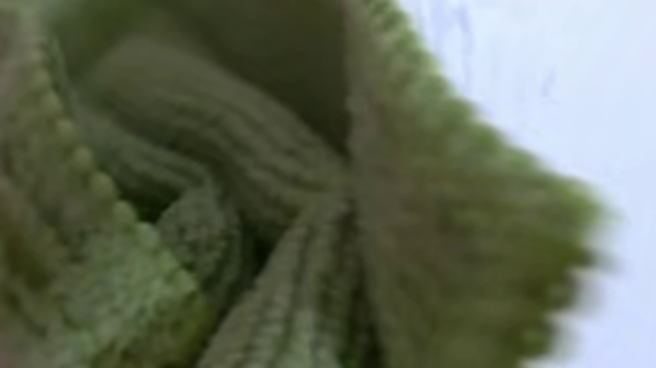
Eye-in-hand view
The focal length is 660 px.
What's the range from the camera to the point at (582, 157)?
A: 28.9 cm
B: 13.9 cm
A: 28.9 cm
Of the two, the point at (586, 19) and the point at (626, 314), which is closest to the camera?
A: the point at (626, 314)
B: the point at (586, 19)
B: the point at (586, 19)
quick q: the point at (650, 37) under 20 cm from the cam?
A: Yes
B: No
B: No
So how far is the point at (588, 23) from the point at (642, 55)?
A: 1.5 cm
B: 5.5 cm
C: 2.8 cm
C: 2.8 cm
How far away does the point at (441, 33) sit from the point where this was shot?
A: 27.0 cm
B: 14.8 cm
C: 49.5 cm
A: 27.0 cm
Estimate depth: the point at (642, 55).
A: 42.8 cm
B: 27.2 cm
C: 67.6 cm
B: 27.2 cm
I'd like to know the distance between the point at (626, 314) and the point at (650, 37).
A: 28.6 cm
B: 14.2 cm
B: 14.2 cm
What distance is the point at (588, 23) from the camera at?
A: 61.6 cm
B: 40.4 cm
C: 26.5 cm
C: 26.5 cm
